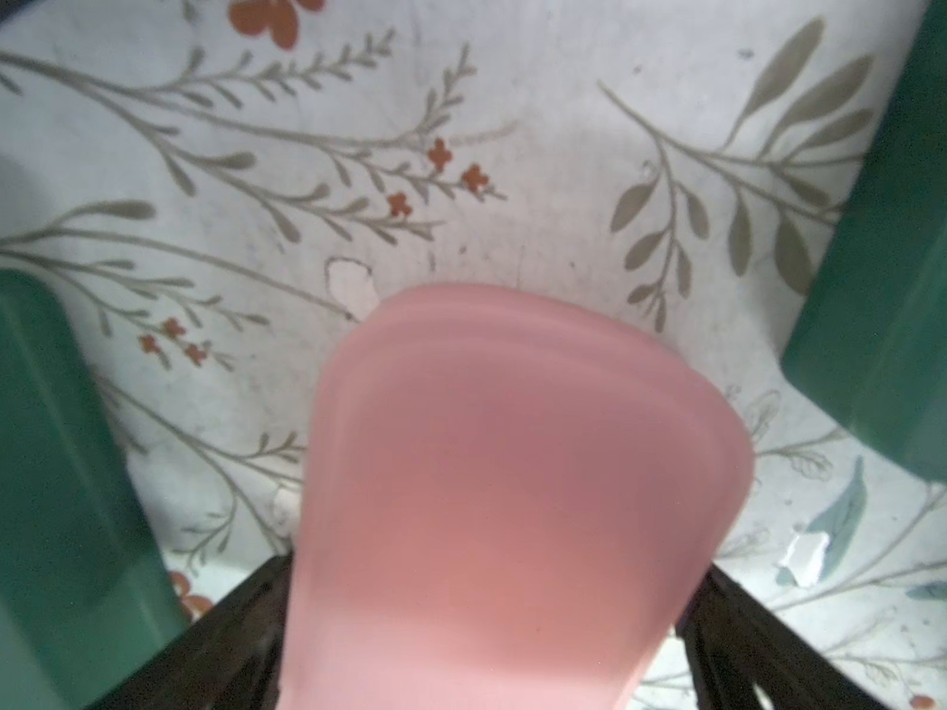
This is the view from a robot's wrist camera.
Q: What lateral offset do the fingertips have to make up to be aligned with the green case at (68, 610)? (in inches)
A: Left 3.4 in
